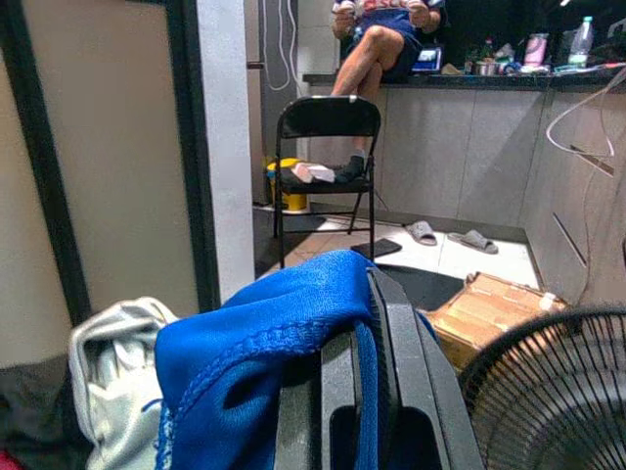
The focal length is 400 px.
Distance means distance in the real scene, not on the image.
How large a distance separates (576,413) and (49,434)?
0.438 metres

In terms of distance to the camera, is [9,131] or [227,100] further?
[227,100]

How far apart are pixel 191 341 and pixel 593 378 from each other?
37.7 cm

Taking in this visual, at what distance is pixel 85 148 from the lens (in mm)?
850

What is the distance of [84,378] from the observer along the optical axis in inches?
11.61

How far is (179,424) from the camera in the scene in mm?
76

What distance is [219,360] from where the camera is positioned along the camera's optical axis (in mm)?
78

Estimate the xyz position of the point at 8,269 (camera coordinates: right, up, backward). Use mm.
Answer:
(-609, -76, -786)

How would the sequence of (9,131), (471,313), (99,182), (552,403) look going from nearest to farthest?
1. (552,403)
2. (9,131)
3. (99,182)
4. (471,313)

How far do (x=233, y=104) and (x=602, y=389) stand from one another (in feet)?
3.340

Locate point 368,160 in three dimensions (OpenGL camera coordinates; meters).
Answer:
(0.232, 0.304, -1.701)

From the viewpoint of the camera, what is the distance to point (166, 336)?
0.092 meters

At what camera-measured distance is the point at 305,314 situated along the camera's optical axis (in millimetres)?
80

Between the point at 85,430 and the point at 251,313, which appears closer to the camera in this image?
the point at 251,313

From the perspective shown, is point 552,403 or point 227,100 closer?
point 552,403

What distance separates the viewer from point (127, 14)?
0.834 m

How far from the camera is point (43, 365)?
357 mm

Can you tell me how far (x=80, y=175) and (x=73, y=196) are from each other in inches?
1.86

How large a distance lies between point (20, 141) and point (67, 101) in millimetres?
121

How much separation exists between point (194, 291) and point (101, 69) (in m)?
0.598

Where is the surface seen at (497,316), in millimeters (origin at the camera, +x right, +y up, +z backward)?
(473, -220, -1021)

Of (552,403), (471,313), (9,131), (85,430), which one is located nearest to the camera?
(85,430)

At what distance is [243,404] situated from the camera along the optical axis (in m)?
0.075
